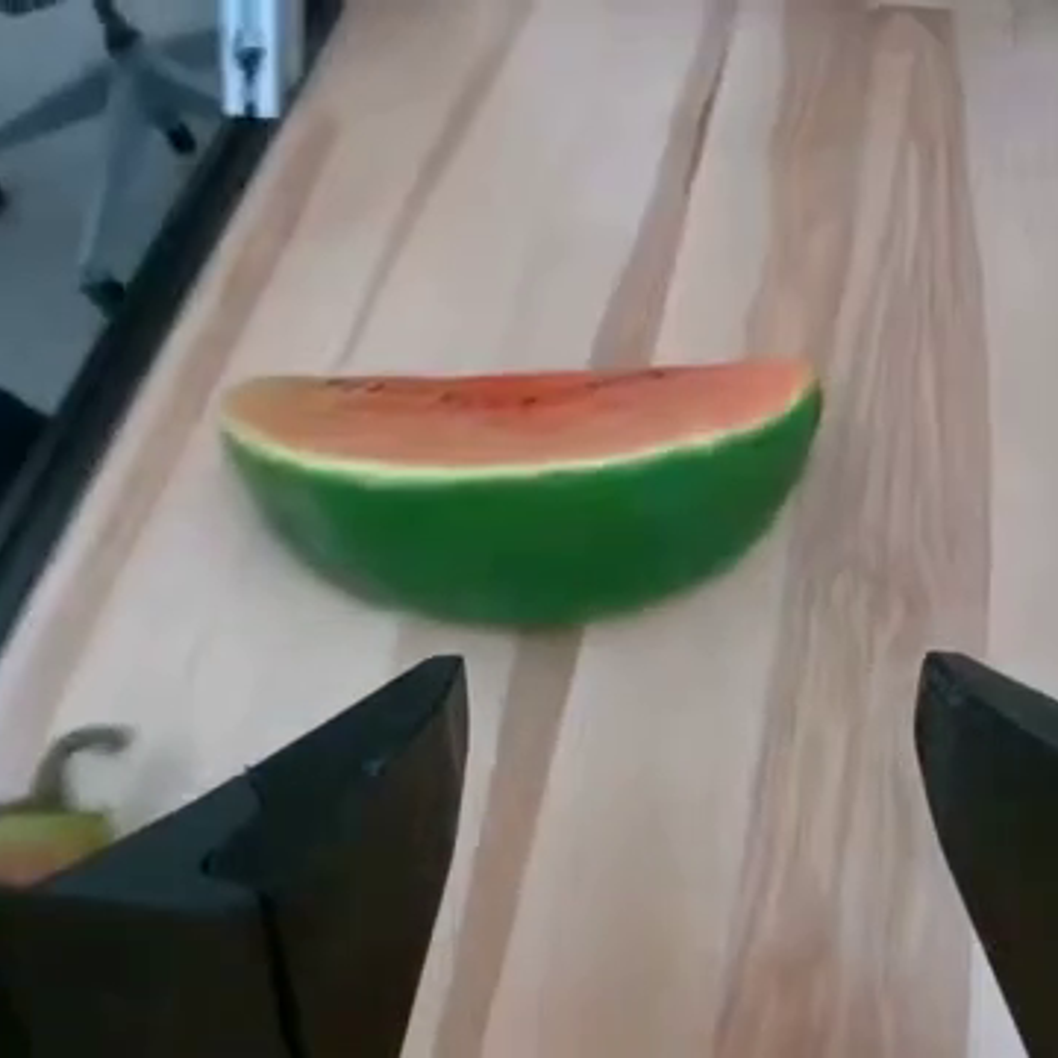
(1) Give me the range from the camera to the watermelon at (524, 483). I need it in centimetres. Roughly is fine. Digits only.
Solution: 19
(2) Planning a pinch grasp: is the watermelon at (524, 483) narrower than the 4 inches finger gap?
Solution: yes
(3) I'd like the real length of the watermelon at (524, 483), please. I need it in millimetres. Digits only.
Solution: 123
